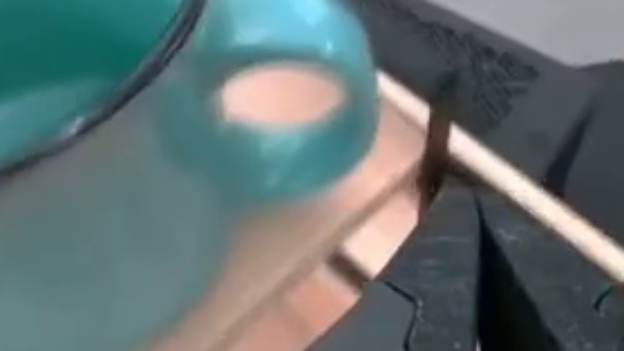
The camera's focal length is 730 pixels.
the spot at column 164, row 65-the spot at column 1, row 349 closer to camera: spot at column 164, row 65
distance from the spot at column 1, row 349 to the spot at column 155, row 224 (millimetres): 42
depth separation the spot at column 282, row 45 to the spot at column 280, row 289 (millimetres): 70
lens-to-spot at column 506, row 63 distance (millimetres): 818
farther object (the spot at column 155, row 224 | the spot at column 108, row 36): spot at column 108, row 36
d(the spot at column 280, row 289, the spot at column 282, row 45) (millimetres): 93
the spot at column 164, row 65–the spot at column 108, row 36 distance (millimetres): 82
